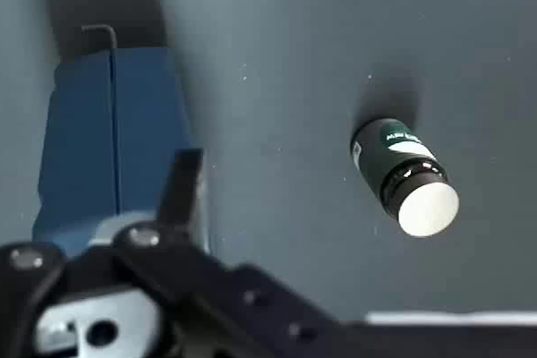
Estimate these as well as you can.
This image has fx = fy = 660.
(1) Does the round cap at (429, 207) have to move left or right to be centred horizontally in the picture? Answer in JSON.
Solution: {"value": "left"}
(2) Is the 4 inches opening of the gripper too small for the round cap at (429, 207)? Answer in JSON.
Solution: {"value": false}
